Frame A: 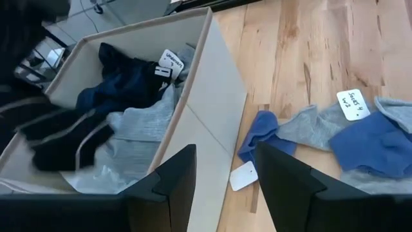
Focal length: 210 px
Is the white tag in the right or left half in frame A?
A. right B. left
A
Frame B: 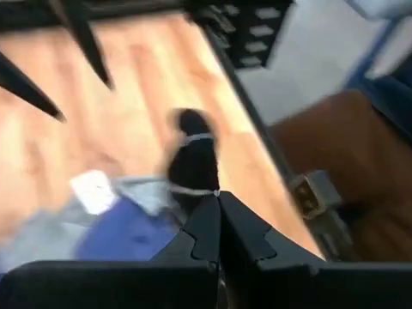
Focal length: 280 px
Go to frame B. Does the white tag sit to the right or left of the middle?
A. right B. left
B
